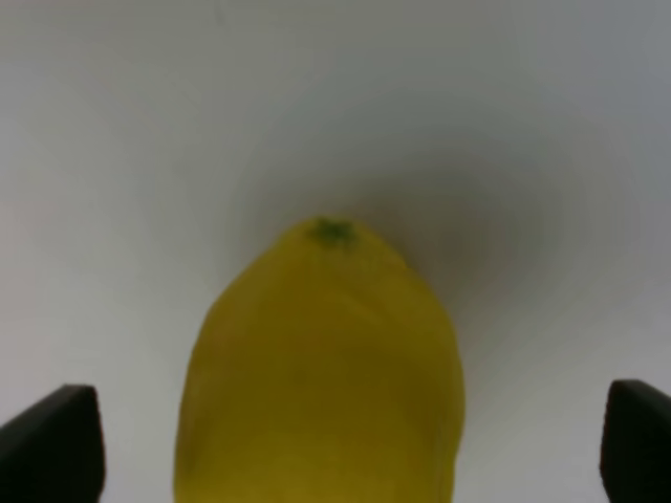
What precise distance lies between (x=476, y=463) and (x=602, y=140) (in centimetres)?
9.0

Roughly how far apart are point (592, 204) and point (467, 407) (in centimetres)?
6.1

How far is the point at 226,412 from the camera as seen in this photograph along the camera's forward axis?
0.111m

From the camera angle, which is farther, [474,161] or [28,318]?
[28,318]

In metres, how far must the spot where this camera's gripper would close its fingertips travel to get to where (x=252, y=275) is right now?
0.036

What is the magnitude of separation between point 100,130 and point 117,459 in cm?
9.3

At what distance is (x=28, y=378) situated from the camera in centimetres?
17.8

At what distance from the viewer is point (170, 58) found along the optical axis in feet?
0.498

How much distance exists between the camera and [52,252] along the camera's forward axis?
16.8cm

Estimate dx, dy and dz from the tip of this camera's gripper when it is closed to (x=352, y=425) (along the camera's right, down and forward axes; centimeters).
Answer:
(-0.2, -0.2, -1.1)

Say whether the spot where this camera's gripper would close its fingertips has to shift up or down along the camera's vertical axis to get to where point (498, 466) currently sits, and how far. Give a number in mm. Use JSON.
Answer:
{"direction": "down", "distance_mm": 26}

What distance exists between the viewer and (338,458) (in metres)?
0.108

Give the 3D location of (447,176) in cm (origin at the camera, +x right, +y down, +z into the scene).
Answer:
(2.7, -1.9, 15.3)

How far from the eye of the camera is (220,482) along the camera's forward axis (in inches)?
4.29

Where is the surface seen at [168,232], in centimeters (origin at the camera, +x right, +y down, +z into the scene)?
(-4.3, -0.6, 16.3)

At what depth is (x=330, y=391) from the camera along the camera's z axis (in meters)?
0.109

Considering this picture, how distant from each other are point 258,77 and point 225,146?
0.018 meters

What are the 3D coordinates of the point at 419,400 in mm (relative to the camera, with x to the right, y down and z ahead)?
(15, 26, 113)

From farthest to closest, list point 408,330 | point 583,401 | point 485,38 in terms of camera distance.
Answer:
point 583,401, point 485,38, point 408,330

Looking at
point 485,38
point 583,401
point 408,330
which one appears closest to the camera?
point 408,330

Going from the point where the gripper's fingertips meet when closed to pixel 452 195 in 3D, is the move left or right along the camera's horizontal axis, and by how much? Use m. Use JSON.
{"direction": "right", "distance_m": 0.024}

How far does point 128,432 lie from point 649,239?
0.147m

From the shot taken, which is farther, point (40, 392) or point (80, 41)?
point (40, 392)

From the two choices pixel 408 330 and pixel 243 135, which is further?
pixel 243 135

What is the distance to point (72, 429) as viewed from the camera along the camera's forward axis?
10.7 cm

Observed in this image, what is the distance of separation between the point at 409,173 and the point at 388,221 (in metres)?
0.013

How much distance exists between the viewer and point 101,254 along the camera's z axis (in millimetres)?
167
